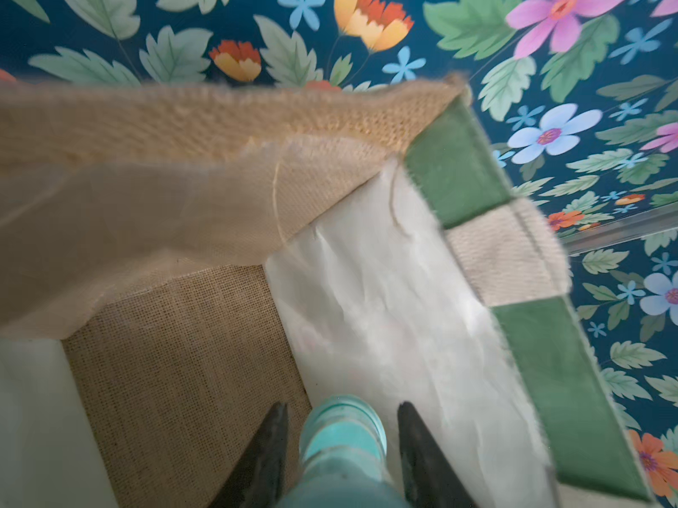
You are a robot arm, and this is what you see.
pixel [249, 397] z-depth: 257 mm.
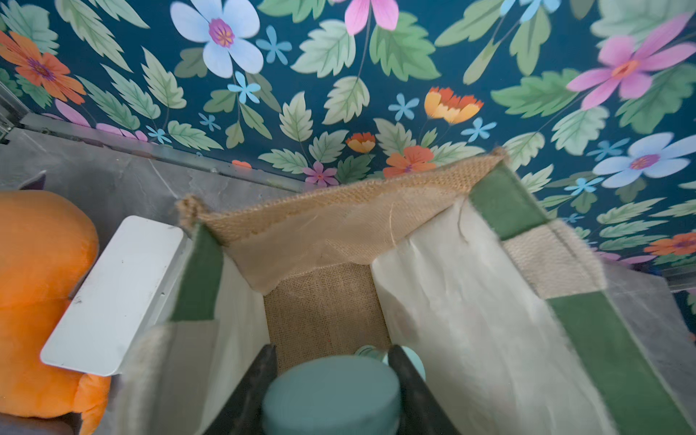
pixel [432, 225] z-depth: 212 mm.
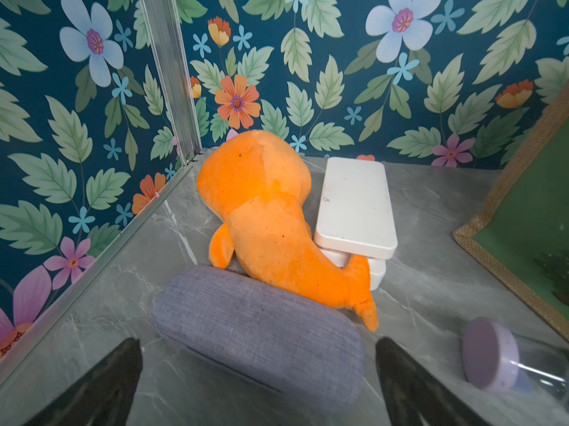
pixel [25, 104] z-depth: 208 mm.
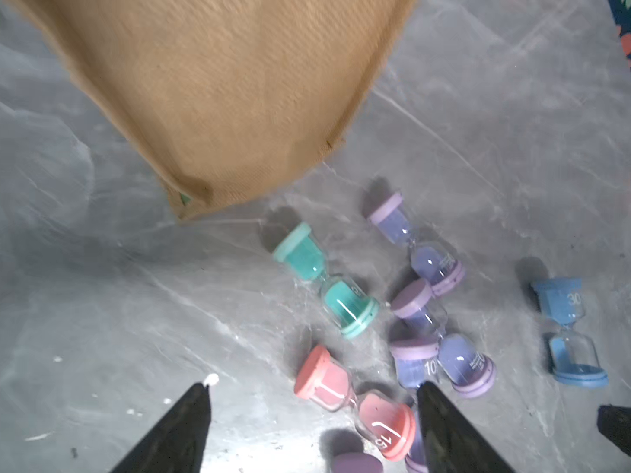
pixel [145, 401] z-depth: 242 mm.
